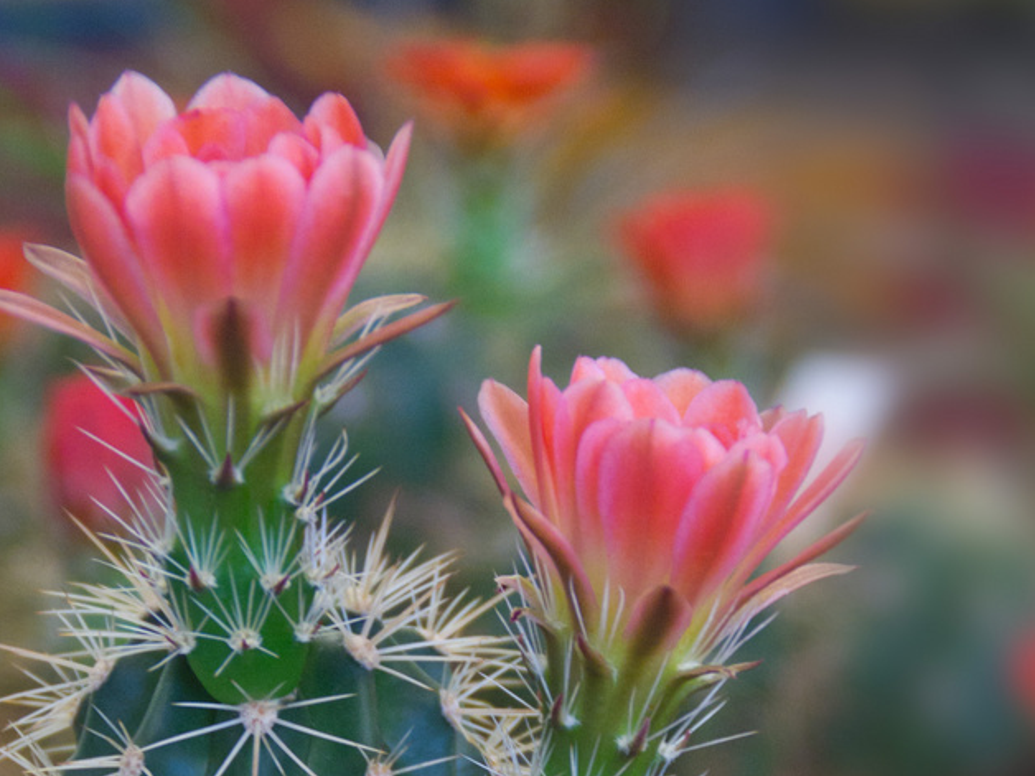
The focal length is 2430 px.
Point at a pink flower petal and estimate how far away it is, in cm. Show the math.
Position in the image: (332, 238)
Opposite edges: (302, 350), (358, 150)
Span in pixels = √((358 − 302)² + (350 − 150)²) = 208 px
Real span ≈ 2.8 cm
Depth = focal length × real span ÷ span in pixels = 2430 × 2.8 ÷ 208 = 32.7 cm
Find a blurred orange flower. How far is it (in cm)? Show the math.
Position in the image: (488, 83)
Opposite edges: (394, 81), (587, 74)
Span in pixels = √((587 − 394)² + (81 − 74)²) = 193 px
Real span ≈ 5.5 cm
Depth = focal length × real span ÷ span in pixels = 2430 × 5.5 ÷ 193 = 69.2 cm
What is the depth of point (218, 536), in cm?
35.1
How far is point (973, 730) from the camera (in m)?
0.892
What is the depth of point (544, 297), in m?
0.841
